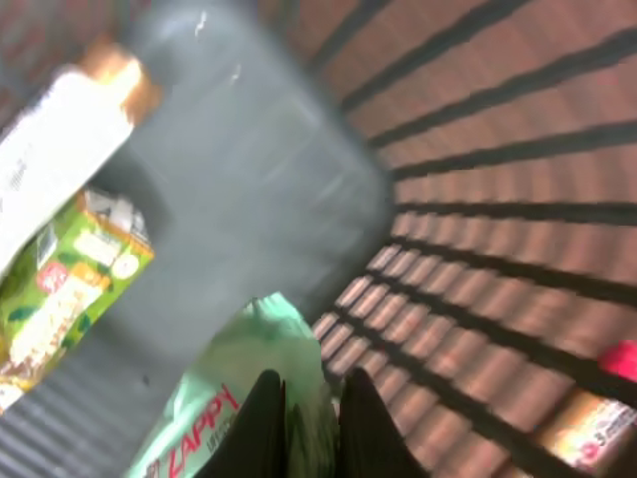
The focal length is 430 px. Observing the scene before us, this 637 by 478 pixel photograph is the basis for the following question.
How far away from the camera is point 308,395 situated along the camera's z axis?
3.19 inches

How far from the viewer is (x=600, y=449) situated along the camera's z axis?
0.486 feet

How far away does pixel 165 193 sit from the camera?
0.30 metres

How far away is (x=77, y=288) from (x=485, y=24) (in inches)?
9.70

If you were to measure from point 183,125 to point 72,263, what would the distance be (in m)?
0.12

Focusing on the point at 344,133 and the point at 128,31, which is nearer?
the point at 128,31

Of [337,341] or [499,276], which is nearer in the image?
[499,276]

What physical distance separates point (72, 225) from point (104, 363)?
0.11m

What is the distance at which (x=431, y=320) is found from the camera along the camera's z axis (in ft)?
0.80

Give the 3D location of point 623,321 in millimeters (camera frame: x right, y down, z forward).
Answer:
(118, 32, 171)

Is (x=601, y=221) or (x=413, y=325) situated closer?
(x=601, y=221)

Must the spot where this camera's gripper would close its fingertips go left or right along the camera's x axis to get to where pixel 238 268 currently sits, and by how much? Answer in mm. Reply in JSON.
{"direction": "left", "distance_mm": 55}

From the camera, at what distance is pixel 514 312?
209mm

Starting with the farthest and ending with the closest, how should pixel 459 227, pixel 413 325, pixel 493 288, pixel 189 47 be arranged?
pixel 189 47 > pixel 459 227 > pixel 413 325 > pixel 493 288

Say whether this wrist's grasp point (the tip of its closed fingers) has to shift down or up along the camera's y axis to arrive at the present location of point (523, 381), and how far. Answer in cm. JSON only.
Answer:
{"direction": "down", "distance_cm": 2.6}

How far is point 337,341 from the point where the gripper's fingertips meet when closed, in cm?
19.9

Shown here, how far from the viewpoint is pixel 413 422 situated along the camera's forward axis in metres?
0.21

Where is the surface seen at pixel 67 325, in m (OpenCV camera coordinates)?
(-0.145, 0.050, 0.242)

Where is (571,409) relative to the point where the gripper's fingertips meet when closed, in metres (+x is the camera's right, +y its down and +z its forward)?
(0.099, 0.030, 0.068)

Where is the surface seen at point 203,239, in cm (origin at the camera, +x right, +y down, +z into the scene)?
(-8.3, 0.1, 30.8)

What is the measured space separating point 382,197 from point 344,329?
4.33 inches

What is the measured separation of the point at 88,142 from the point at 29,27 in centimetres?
6.7

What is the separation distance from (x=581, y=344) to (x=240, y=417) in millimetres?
159

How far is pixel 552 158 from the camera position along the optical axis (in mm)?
213

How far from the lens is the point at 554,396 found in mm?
171

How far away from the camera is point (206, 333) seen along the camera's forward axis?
1.033 ft

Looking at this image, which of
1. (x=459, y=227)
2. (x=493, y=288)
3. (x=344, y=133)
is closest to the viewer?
(x=493, y=288)
